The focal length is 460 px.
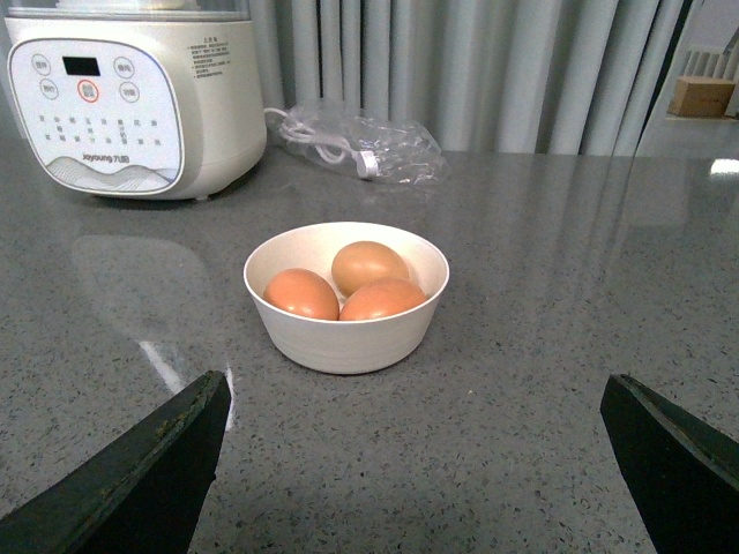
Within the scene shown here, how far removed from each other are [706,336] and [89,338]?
389mm

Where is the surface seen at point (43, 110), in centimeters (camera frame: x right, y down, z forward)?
(-28.9, -15.2, 40.2)

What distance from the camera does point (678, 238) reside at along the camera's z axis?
422 mm

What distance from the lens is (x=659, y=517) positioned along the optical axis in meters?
0.083

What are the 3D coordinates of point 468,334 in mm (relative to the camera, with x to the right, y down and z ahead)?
(62, 33, 291)

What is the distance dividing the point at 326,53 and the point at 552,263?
0.433 meters

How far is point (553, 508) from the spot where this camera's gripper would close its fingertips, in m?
0.131

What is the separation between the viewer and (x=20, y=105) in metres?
0.402

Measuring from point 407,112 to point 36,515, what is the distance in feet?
2.159

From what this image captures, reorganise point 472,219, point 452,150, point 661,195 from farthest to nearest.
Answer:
point 452,150
point 661,195
point 472,219

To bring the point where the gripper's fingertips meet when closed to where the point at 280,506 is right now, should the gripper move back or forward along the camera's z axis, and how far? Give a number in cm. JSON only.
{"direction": "forward", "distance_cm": 8.8}

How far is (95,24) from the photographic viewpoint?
36.5 cm

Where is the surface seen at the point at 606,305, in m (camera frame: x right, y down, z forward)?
(0.166, 0.016, 0.321)

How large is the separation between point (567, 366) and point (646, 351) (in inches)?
2.19

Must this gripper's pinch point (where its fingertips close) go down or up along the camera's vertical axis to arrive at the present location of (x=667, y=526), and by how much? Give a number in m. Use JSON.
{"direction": "down", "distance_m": 0.021}

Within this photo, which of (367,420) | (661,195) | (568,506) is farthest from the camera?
(661,195)

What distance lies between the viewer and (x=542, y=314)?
0.312m

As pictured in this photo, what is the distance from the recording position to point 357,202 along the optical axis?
1.611 ft

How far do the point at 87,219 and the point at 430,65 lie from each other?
47.4cm

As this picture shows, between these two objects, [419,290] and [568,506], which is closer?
[568,506]

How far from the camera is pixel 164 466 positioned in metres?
0.075

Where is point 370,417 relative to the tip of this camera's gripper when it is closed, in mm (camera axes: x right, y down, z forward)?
(-8, 45, 129)

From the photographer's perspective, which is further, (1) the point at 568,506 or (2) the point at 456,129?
(2) the point at 456,129

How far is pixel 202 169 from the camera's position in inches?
17.25

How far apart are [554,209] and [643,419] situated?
433mm

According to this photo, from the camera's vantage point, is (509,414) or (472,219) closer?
(509,414)

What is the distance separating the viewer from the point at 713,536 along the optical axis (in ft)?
0.238
